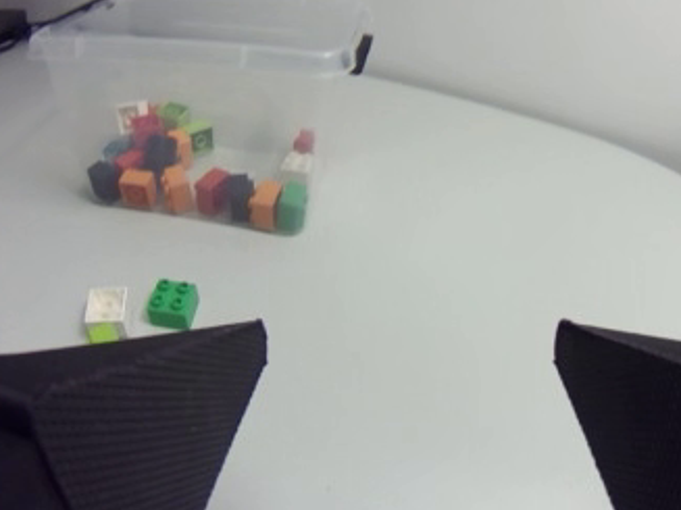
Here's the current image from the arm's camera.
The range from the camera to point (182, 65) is 30.5 centimeters.
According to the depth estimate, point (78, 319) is 33.6 centimeters from the camera.
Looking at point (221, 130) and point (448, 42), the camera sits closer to point (221, 130).
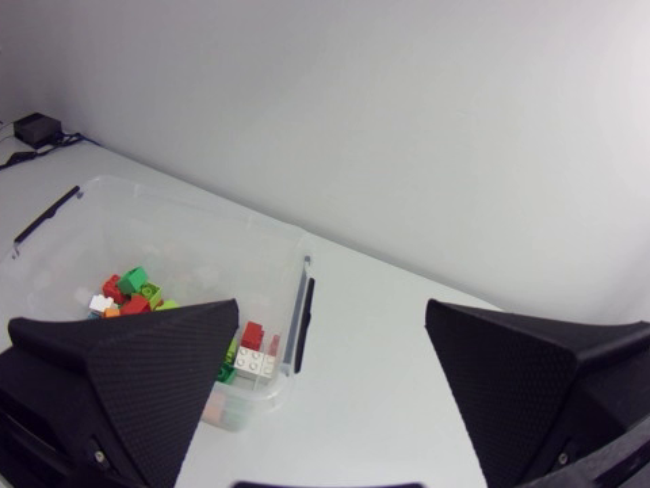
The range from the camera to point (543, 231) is 47.6 centimeters.
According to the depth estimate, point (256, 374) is 33.7 centimeters from the camera.
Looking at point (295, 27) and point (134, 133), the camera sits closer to point (295, 27).
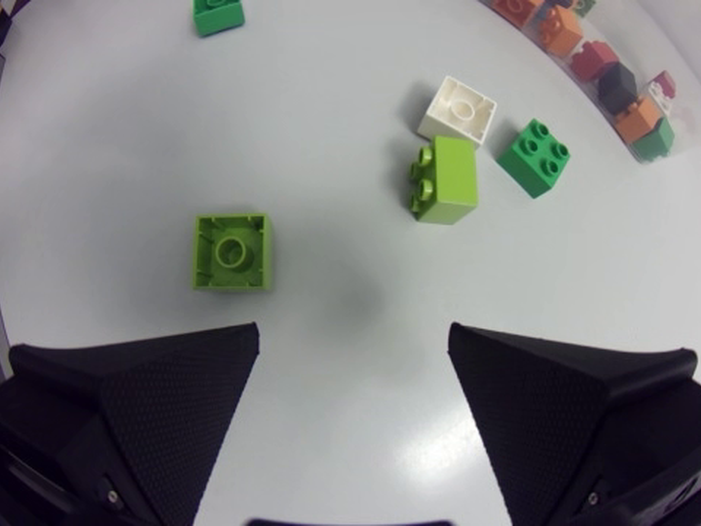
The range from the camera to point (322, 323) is 15.0 centimeters.
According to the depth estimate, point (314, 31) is 17.5 centimeters from the camera.
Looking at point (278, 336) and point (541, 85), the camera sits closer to point (278, 336).
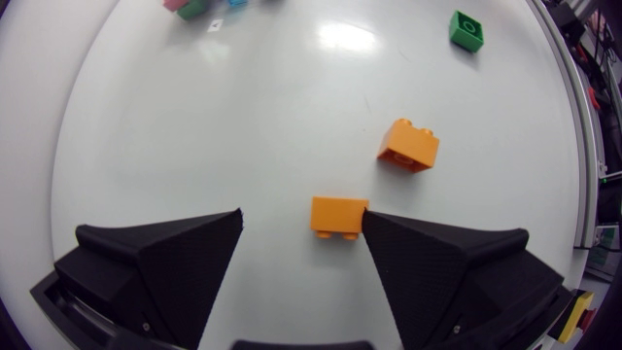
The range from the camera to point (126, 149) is 18.4 centimeters.
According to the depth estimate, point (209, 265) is 7.2 centimeters from the camera.
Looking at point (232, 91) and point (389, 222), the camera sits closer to point (389, 222).
